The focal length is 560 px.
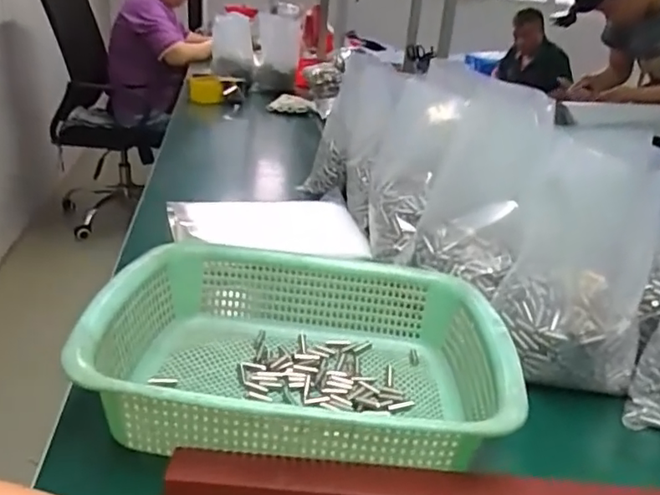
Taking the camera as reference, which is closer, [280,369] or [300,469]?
[300,469]

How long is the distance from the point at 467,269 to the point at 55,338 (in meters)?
1.792

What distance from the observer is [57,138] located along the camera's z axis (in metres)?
2.321

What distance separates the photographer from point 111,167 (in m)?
2.484

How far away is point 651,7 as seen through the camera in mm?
1407

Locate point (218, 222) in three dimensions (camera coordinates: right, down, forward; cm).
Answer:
(-15.6, -3.5, 79.2)

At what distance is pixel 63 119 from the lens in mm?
2333

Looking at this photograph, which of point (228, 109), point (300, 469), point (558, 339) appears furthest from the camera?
point (228, 109)

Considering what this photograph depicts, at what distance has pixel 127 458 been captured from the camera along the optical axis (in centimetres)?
43.1

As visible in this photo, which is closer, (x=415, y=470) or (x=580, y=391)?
(x=415, y=470)

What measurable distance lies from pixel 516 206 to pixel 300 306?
9.46 inches

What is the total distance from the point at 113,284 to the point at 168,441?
0.131m

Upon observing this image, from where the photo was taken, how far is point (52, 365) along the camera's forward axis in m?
1.931

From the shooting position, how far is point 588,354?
0.453 m

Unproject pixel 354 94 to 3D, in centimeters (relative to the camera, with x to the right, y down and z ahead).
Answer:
(3.6, -22.8, 82.9)

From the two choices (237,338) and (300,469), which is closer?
(300,469)

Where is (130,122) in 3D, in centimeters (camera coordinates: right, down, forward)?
(-84.6, -53.0, 239.7)

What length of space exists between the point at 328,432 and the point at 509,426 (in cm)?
10.8

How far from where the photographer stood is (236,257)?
1.714 feet

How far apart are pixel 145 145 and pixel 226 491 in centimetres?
230.7

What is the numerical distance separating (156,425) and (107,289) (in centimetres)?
11.6

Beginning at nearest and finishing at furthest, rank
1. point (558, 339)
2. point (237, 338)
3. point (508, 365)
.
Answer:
point (508, 365), point (558, 339), point (237, 338)

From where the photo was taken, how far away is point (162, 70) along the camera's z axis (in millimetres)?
2294
